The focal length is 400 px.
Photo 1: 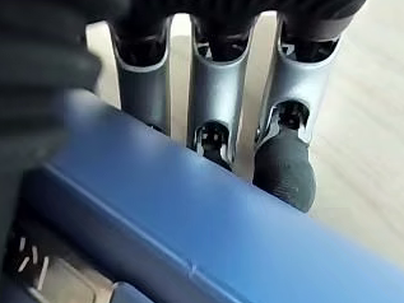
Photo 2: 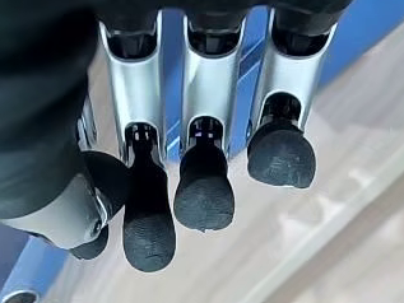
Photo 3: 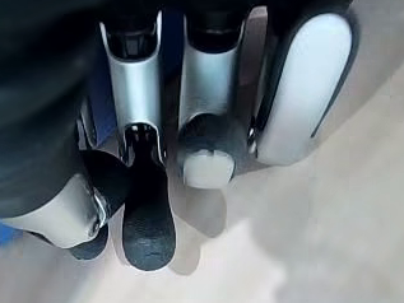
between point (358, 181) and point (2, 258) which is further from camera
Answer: Point (2, 258)
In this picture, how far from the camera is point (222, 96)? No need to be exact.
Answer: Roughly 137mm
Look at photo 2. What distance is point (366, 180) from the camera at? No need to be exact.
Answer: Roughly 209mm
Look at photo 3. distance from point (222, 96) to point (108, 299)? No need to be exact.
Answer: Roughly 114mm
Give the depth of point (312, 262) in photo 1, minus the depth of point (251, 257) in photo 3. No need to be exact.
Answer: -74mm
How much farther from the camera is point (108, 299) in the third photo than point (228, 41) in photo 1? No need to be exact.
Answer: 64mm
